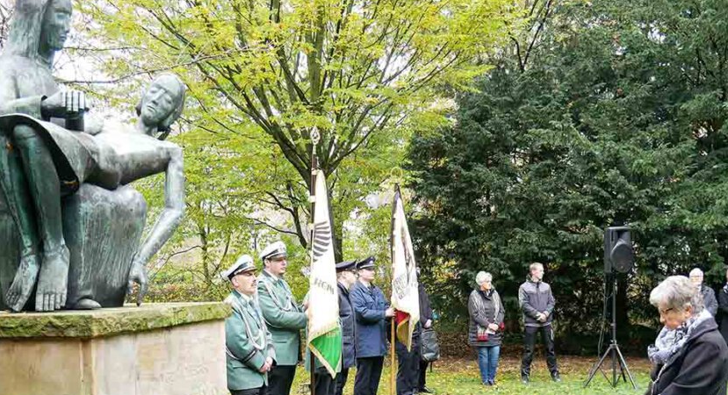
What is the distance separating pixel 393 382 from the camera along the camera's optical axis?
31.6 feet

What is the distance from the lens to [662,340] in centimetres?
424

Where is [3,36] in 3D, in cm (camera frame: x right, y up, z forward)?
(-286, 128, 654)

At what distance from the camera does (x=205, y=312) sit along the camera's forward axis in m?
4.01

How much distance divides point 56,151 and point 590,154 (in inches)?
513

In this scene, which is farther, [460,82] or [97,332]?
[460,82]

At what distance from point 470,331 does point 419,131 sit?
3.62 meters

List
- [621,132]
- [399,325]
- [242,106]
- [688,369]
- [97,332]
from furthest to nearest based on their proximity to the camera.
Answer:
[621,132] → [242,106] → [399,325] → [688,369] → [97,332]

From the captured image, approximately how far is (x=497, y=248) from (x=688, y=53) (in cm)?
509

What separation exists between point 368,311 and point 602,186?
7.49 m

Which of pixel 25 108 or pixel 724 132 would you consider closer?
pixel 25 108

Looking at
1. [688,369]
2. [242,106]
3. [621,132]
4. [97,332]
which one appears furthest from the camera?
[621,132]

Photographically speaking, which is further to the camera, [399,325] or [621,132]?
[621,132]

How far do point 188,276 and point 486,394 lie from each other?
8.38 m

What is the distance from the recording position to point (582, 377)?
43.1 ft

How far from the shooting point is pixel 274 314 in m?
7.12

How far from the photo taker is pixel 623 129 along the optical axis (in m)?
15.2

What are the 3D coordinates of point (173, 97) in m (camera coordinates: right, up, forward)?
(-0.96, 0.50, 4.12)

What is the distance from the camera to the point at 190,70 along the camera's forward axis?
37.0 feet

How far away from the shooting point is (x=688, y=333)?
157 inches

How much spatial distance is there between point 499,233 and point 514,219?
0.40 meters

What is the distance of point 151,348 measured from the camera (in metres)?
3.54

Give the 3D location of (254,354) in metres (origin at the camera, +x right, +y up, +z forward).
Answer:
(-0.82, -1.18, 6.08)
